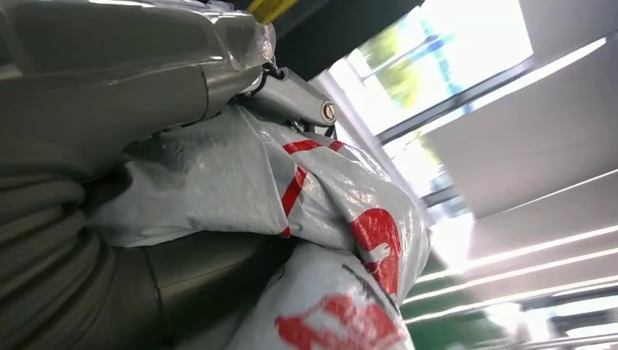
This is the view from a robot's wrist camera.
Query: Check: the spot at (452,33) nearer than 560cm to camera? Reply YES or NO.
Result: YES
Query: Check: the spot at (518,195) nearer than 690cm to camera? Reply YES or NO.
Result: YES
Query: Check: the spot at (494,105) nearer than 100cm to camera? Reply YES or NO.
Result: NO
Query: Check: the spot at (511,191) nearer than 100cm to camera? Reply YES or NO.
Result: NO
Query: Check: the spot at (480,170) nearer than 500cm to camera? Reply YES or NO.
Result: YES
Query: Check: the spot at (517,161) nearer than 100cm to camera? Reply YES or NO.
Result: NO
